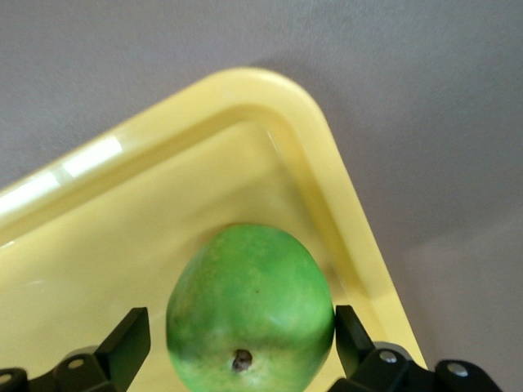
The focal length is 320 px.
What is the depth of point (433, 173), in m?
0.176
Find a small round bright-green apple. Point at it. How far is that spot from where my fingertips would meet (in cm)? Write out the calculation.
Where the fingertips would meet: at (242, 312), depth ≈ 16.4 cm
Small round bright-green apple: at (251, 309), depth ≈ 12.5 cm
Forward = object depth − fingertip depth = 12.5 − 16.4 = -3.9 cm
Right of the fingertips ≈ 0.6 cm
Down from the fingertips ≈ -1.5 cm
Total distance = √(forward² + right² + down²) = √((-3.9)² + 0.6² + (-1.5)²) = 4.2 cm
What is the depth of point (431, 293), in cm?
20.4
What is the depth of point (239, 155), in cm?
16.4
